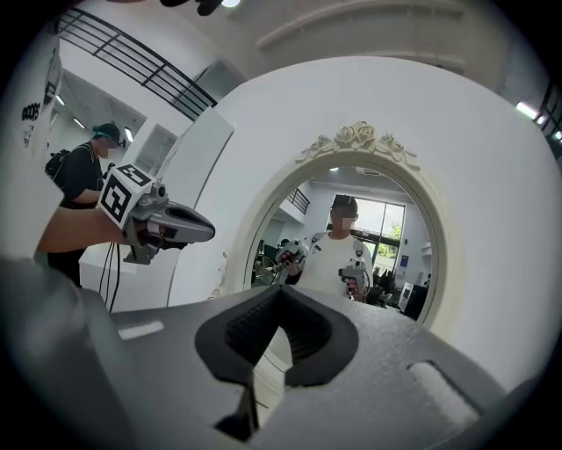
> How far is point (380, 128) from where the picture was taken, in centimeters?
Maybe 24.1 centimeters.
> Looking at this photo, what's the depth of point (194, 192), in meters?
I'd say 0.752 meters.
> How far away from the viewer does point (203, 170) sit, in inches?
Roughly 29.9 inches.
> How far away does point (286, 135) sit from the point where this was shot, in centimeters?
It's roughly 45.2 centimeters from the lens.
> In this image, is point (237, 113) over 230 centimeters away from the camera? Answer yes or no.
No.
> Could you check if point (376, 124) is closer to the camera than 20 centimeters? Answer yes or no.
No.
